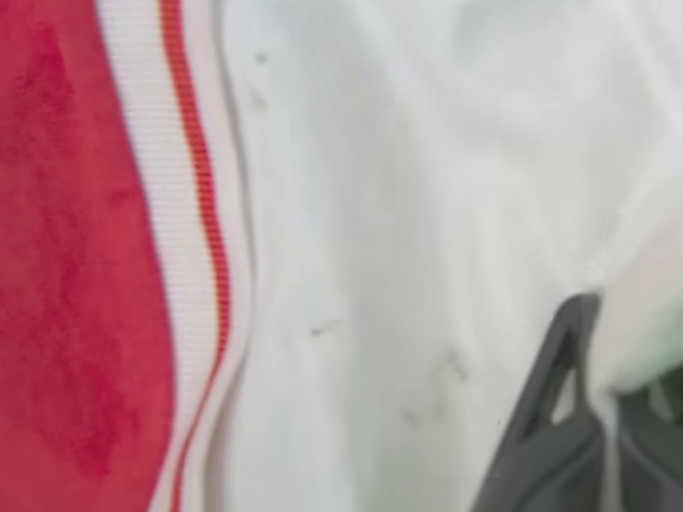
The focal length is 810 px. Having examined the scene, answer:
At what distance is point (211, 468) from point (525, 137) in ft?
0.208

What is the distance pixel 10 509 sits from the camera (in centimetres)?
14.8

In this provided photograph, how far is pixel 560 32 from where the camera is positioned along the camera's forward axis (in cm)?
10.7

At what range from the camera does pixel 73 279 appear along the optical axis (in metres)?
0.139

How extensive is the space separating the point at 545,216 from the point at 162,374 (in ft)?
0.208

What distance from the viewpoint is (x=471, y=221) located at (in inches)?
4.47

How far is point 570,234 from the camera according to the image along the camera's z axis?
0.347 feet

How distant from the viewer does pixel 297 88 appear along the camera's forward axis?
0.116m

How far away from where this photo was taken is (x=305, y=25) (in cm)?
11.6

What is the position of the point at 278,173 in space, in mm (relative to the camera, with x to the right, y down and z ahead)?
(-8, -11, 118)

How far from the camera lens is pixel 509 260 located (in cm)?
11.0

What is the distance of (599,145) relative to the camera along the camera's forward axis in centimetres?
10.4

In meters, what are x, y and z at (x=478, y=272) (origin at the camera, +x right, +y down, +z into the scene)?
(0.019, 0.002, 0.113)

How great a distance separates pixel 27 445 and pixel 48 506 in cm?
1.0

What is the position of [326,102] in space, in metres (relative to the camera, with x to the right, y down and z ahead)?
(-0.002, -0.021, 0.116)
